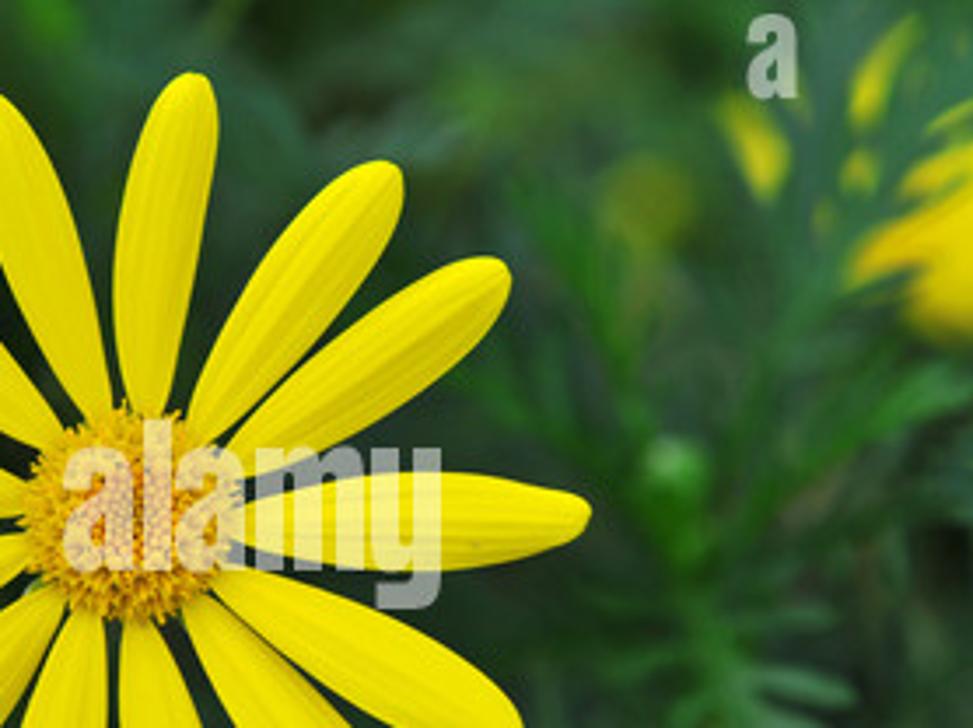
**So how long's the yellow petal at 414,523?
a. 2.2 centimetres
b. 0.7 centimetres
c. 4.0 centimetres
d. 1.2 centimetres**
a

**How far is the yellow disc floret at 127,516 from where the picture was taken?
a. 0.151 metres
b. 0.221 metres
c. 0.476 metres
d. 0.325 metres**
a

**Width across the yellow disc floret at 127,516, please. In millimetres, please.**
14 millimetres

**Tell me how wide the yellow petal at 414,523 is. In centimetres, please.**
0.6 centimetres

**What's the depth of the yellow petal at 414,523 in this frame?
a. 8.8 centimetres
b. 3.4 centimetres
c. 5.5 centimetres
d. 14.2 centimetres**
d

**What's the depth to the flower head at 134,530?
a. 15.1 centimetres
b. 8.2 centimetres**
a

